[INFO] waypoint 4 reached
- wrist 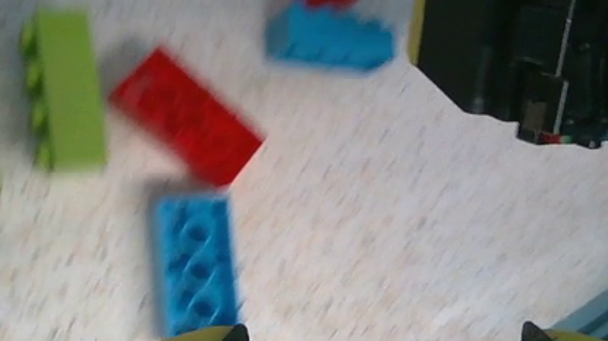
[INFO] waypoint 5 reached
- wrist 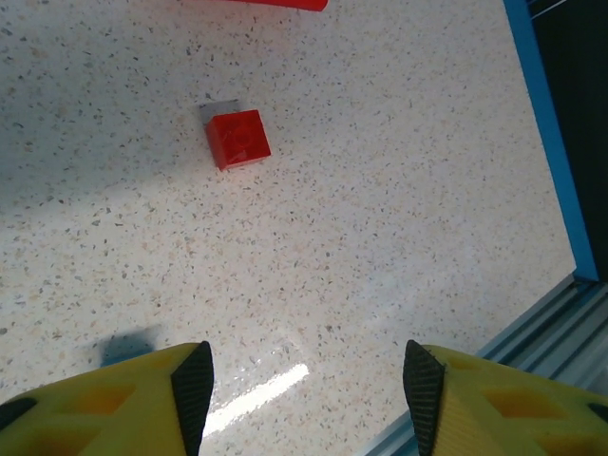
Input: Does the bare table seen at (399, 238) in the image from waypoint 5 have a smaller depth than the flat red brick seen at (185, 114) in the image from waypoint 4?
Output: no
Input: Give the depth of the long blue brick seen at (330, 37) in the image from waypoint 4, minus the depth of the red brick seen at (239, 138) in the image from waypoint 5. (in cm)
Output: 5 cm
